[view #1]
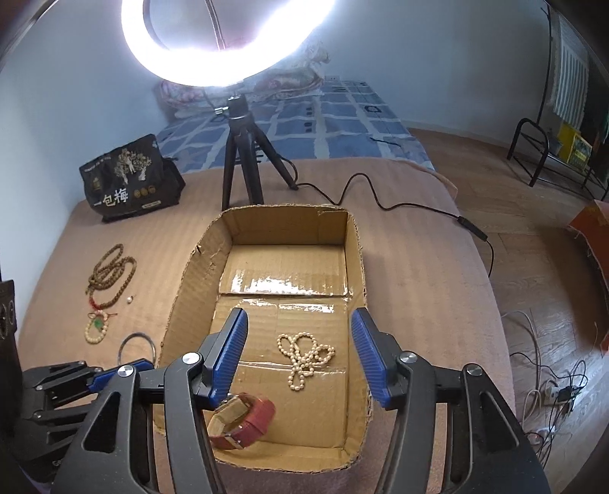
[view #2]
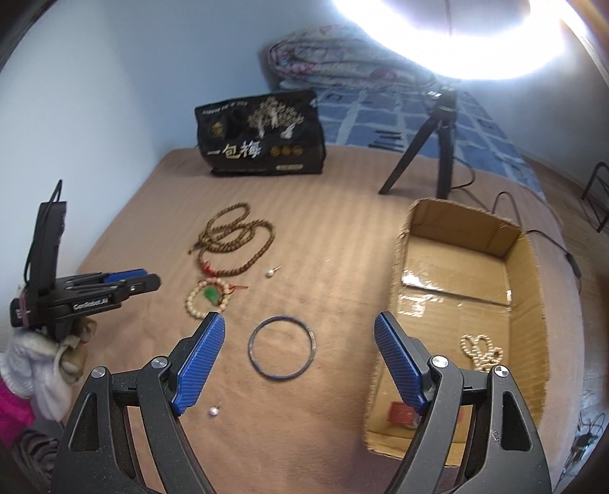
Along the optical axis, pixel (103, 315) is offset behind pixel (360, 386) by 3.5 in.
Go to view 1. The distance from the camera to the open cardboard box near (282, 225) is 11.3 in.
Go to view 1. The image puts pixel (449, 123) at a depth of 47.7 in.
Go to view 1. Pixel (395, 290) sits 10.2 in from the camera.
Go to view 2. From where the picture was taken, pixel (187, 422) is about 7.2 in away.
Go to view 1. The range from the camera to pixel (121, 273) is 12.3 in.
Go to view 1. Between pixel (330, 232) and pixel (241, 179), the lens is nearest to pixel (330, 232).
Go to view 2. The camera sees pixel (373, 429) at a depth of 6.1 in.
